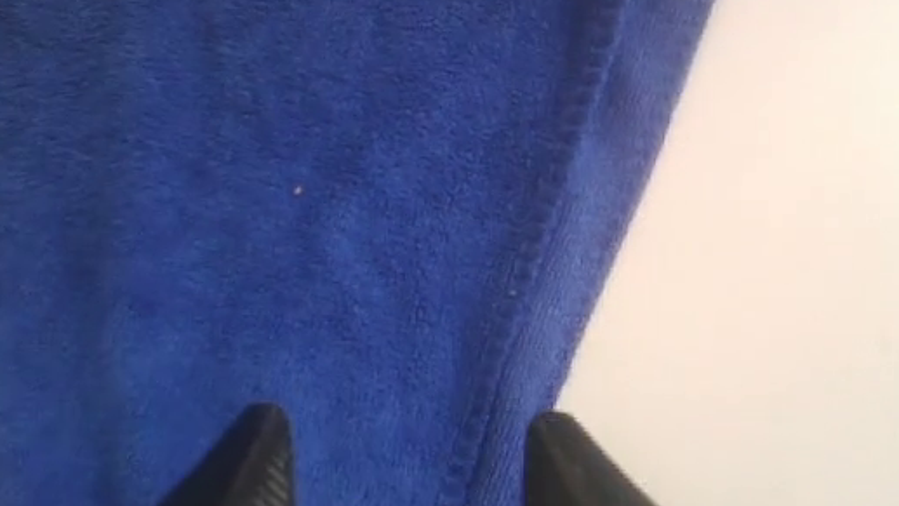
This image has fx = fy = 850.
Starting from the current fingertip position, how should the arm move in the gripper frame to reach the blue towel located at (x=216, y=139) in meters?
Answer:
0.044 m to the left / 0.023 m up / 0.104 m forward
